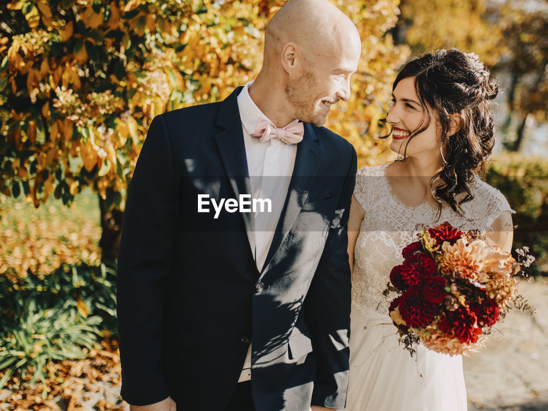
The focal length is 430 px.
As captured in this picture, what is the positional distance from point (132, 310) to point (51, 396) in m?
2.42

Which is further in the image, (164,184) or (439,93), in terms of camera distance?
(439,93)

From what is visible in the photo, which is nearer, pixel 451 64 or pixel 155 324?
pixel 155 324

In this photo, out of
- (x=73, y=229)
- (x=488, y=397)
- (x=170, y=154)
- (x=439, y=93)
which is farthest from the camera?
(x=73, y=229)

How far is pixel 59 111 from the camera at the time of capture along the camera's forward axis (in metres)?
2.54

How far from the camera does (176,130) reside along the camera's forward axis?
1.60 meters

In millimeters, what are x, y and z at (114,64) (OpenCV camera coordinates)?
(-1163, -1032, 3159)

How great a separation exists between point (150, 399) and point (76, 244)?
6244 mm

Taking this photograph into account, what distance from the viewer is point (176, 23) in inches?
110

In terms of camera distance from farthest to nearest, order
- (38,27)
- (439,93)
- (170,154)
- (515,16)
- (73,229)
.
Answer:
1. (515,16)
2. (73,229)
3. (38,27)
4. (439,93)
5. (170,154)

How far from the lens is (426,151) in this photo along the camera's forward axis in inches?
93.9

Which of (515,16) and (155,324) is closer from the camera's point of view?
(155,324)

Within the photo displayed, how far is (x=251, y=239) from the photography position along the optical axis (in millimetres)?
1612

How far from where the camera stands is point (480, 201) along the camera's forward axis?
234 cm

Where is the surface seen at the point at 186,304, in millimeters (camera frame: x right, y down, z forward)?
(-340, 386, 1680)

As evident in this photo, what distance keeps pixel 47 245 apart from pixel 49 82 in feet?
15.9

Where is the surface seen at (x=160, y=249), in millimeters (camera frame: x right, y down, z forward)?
(-418, 162, 1598)

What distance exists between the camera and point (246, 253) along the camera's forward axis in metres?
1.61

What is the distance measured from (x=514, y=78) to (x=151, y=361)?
17632 millimetres

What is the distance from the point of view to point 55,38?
8.68ft

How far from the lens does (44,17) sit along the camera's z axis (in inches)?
100

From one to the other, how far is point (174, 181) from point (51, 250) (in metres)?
5.97

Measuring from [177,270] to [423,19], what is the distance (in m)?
13.7
